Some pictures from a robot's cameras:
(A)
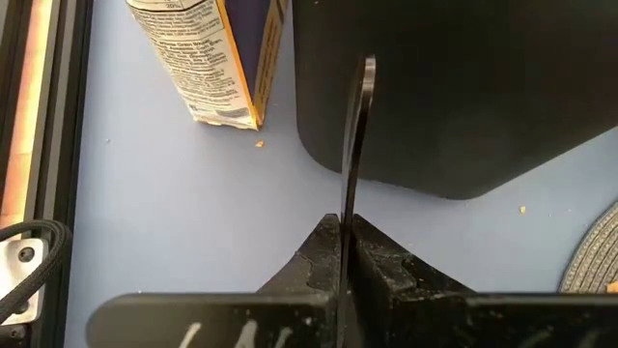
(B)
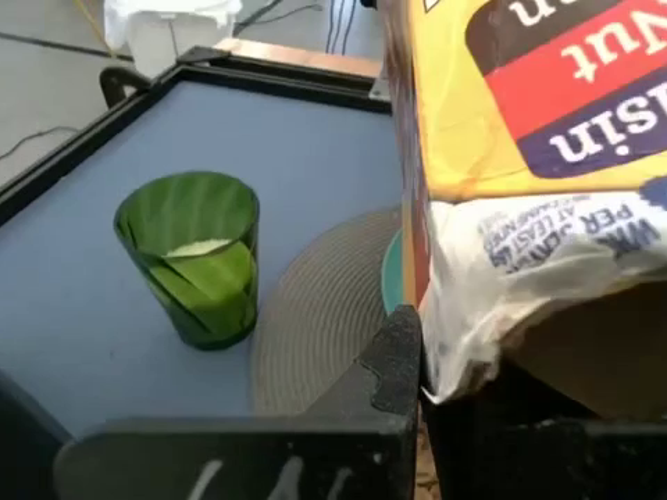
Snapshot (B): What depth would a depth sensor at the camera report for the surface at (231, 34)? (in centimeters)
177.5 centimetres.
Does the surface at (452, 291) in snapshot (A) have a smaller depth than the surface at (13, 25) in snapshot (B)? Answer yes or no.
Yes.
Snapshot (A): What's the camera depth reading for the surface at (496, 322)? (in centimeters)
3.5 centimetres.
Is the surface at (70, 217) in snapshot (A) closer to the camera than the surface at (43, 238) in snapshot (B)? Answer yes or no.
Yes.
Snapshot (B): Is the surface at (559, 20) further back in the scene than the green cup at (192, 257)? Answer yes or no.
No.
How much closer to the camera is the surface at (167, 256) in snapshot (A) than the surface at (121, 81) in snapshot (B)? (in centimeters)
42.7 centimetres.
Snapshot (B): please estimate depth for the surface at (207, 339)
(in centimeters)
34.1 centimetres.
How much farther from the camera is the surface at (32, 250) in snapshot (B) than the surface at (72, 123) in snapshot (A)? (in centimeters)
20.4 centimetres.
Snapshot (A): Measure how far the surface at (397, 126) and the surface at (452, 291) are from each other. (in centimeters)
10.0 centimetres.
